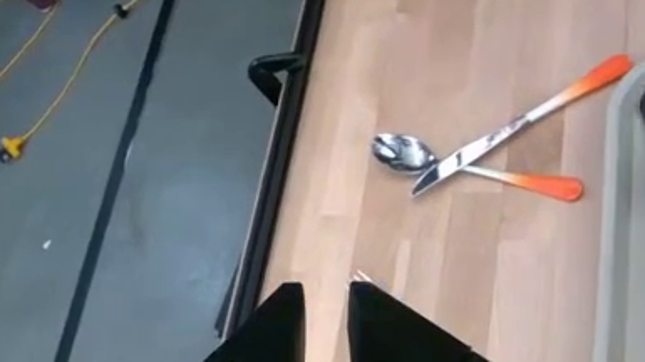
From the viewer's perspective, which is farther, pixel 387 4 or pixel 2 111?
pixel 2 111

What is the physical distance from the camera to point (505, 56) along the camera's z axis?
0.606m

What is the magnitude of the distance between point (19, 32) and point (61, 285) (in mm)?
1661

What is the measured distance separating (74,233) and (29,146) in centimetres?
64.3

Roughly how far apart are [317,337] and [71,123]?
7.123 feet

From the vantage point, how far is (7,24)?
2.978 metres

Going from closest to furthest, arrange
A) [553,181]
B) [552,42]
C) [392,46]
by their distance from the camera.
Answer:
[553,181]
[552,42]
[392,46]

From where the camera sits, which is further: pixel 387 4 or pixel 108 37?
pixel 108 37

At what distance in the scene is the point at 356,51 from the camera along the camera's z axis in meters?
0.693

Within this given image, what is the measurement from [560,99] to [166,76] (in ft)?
6.239

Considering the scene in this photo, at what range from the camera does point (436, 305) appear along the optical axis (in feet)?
1.701

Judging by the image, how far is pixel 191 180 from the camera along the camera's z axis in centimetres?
191.5

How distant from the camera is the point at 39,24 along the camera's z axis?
282.7cm

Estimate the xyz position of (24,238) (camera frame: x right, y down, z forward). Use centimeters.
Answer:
(-127.0, 24.3, 217.6)

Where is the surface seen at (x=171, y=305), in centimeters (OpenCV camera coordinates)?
(-50.0, 41.2, 172.7)

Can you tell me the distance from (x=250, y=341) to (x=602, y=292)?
0.448m

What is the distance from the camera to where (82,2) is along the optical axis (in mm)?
2722

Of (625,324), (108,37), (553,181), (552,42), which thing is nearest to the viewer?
(625,324)

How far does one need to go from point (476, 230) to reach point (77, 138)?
2.149 meters

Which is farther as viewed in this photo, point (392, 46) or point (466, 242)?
point (392, 46)

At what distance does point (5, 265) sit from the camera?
84.70 inches

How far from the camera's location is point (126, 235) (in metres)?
1.940

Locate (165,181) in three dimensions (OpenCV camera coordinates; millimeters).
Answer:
(-586, 4, 1971)
